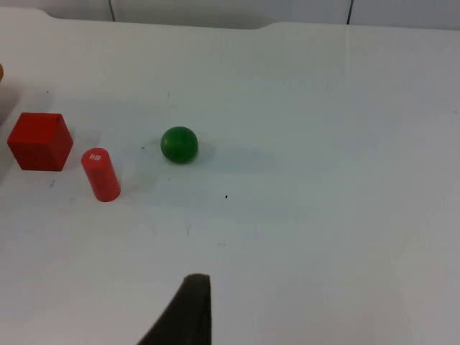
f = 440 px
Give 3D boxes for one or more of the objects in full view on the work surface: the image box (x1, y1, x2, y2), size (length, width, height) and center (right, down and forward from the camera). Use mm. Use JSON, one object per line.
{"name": "red cylinder", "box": [81, 148, 121, 202], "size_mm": [28, 23, 61], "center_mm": [-139, 6, 482]}
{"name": "green ball", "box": [160, 126, 198, 164], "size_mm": [42, 31, 38], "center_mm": [-60, -27, 525]}

